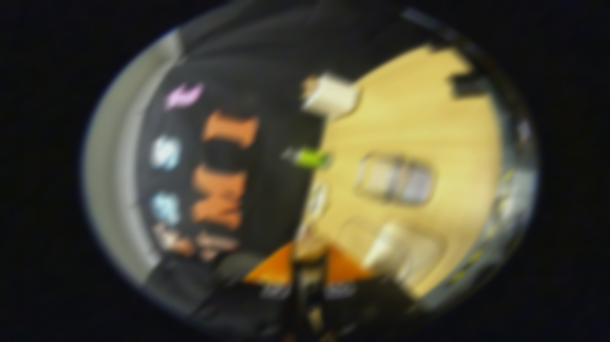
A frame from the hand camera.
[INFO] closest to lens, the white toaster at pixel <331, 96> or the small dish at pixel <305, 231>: The white toaster.
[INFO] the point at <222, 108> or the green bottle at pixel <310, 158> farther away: The point at <222, 108>.
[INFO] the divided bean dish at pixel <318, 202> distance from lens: 669 mm.
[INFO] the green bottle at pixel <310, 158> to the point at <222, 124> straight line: 544 mm.
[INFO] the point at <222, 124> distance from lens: 702 mm.
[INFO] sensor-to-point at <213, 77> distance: 614 mm.
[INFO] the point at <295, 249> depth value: 111 mm.
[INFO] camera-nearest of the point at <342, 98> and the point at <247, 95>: The point at <342, 98>.
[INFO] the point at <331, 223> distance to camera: 549 mm.
